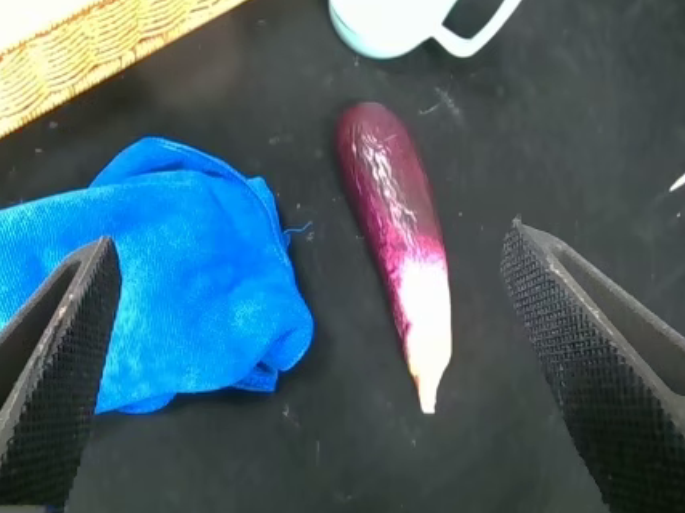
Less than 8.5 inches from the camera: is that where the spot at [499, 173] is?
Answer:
No
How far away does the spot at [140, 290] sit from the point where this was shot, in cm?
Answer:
About 22.3 centimeters
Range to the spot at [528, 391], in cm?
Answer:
About 31.4 centimeters
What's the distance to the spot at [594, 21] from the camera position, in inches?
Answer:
About 15.7 inches
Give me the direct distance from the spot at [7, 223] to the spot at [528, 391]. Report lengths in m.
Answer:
About 0.285 meters
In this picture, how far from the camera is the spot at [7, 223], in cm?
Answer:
About 19.4 centimeters
